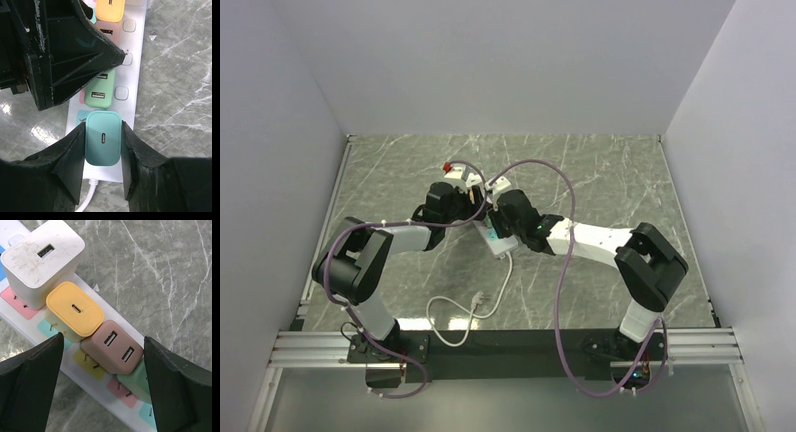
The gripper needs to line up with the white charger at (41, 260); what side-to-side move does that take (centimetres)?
Left 4.0 centimeters

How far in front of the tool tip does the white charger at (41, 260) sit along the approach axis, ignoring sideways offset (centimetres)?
Around 2.7 centimeters

